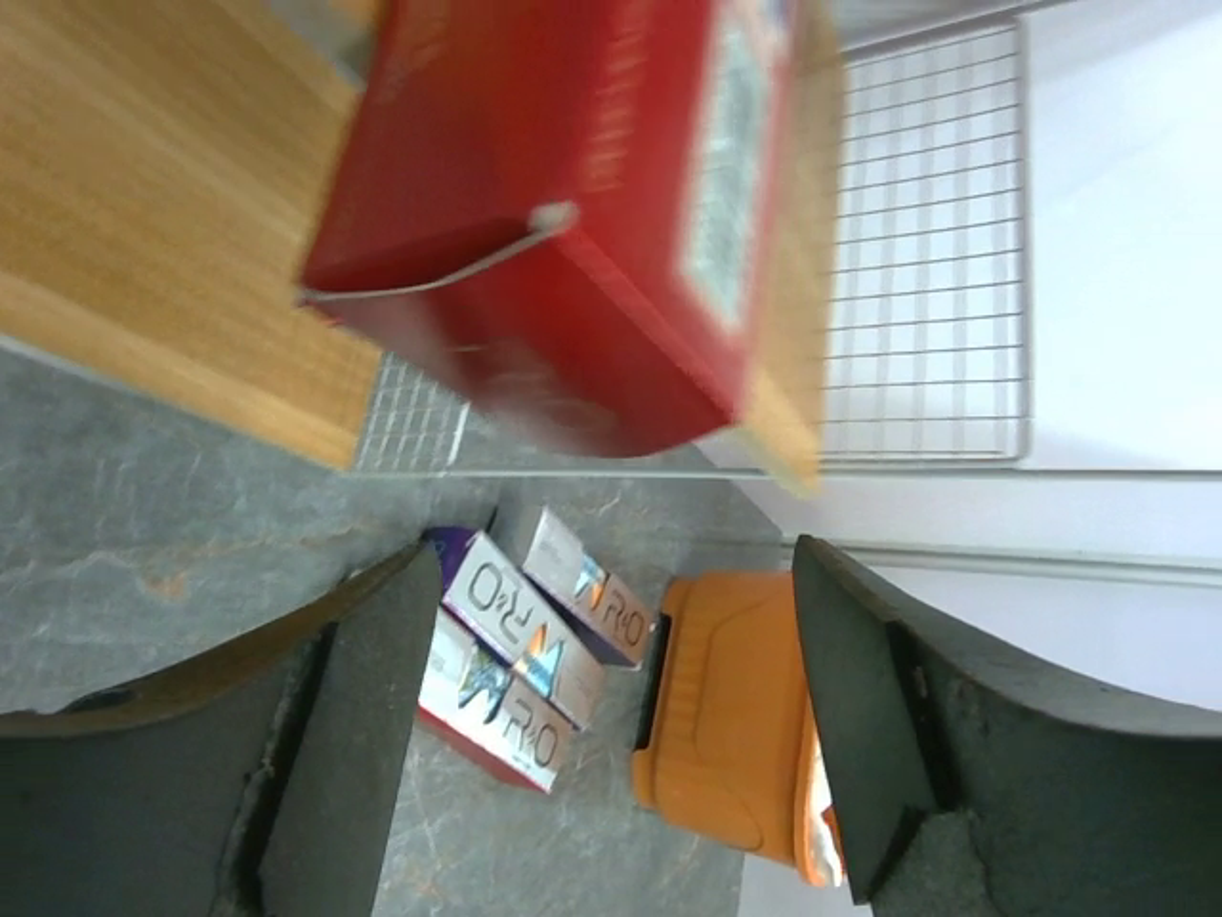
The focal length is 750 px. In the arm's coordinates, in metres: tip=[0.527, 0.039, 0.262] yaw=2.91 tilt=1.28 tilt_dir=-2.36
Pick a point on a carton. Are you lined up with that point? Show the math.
Carton: at (489, 597)
Where the gripper would land if lowered straight down: (36, 539)
Error right in the image ≈ 0.219 m
Error up in the image ≈ -0.041 m
Image right, in the arm's axes = (cos(yaw), sin(yaw)) = (cos(2.91), sin(2.91)) = (-0.973, 0.230)
Image up, in the arm's axes = (-sin(yaw), cos(yaw)) = (-0.230, -0.973)
Move = error right × image right + error up × image up = 0.219 × (-0.973, 0.230) + (-0.041) × (-0.230, -0.973) = (-0.204, 0.090) m
Goal = tip + move = (0.527, 0.039) + (-0.204, 0.090) = (0.323, 0.129) m
Length of the move = √((-0.204)² + 0.090²) = 0.223 m
Lined up (within 0.02 m)? 0.223 ≥ 0.02, so no
